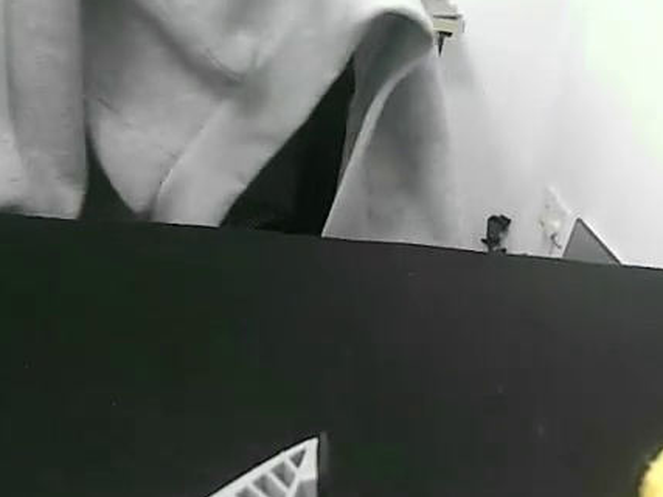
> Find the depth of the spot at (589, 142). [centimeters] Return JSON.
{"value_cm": 126.1}
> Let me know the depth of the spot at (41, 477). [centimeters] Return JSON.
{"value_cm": 26.5}
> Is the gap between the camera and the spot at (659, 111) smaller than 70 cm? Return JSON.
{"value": false}
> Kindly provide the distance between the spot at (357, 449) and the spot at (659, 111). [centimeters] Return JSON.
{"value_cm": 97.9}
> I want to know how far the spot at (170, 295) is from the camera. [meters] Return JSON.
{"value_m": 0.373}
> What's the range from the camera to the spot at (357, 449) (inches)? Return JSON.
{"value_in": 11.7}
